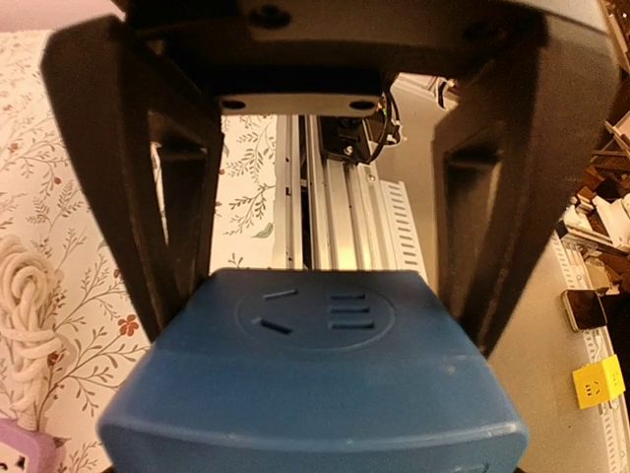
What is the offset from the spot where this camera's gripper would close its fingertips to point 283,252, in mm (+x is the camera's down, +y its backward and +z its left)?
(-32, -230, 27)

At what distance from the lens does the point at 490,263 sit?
0.06m

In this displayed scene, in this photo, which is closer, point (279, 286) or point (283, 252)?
point (279, 286)

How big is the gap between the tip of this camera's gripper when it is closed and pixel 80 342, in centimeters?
22.3

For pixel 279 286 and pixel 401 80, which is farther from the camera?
pixel 401 80

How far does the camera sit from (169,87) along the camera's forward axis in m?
0.06

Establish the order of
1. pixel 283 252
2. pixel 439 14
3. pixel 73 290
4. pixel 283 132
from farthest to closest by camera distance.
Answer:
pixel 283 132 > pixel 283 252 > pixel 73 290 > pixel 439 14

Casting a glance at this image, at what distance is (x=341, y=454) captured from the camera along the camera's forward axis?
34 mm

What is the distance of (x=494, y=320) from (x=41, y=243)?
33.7cm

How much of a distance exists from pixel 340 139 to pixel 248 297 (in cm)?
38.5

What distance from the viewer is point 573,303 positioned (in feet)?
1.40

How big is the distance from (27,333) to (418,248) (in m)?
0.39

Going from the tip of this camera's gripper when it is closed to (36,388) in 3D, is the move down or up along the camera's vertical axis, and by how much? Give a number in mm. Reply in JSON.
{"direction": "down", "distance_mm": 68}

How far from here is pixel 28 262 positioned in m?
0.20

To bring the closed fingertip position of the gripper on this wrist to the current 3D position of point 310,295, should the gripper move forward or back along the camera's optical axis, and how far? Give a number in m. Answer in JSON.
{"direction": "back", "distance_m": 0.020}

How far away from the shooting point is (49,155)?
288 mm

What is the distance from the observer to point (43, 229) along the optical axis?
247mm

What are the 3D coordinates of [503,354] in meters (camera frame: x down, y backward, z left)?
(0.147, -0.340, -0.230)

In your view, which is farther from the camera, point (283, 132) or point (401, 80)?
point (401, 80)

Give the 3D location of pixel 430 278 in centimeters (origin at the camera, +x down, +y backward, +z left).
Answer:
(5.3, -36.2, -13.4)

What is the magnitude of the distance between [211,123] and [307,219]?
28.0cm

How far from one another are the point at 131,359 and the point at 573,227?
75.9 centimetres

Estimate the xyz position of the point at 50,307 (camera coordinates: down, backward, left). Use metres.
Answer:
(0.064, -0.217, 0.217)

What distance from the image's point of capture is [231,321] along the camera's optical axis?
0.06 metres

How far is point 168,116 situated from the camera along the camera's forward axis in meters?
0.06

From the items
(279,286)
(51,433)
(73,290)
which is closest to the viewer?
(279,286)

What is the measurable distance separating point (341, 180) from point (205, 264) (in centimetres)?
32.9
